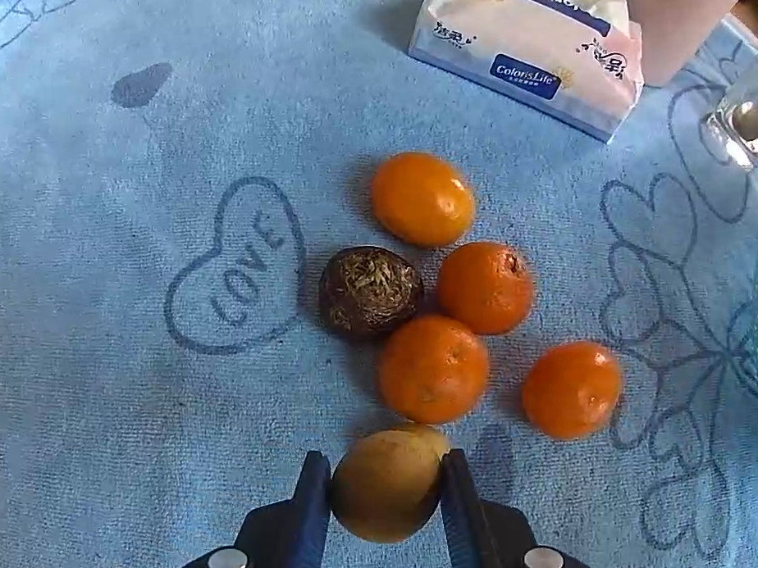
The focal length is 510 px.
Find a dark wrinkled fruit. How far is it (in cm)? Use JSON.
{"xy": [369, 289], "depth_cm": 18.6}
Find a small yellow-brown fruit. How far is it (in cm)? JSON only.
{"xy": [387, 478], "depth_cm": 11.0}
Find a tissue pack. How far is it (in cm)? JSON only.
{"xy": [551, 38], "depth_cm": 22.0}
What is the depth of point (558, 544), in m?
0.186
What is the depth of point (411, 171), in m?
0.196
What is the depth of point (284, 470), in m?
0.179
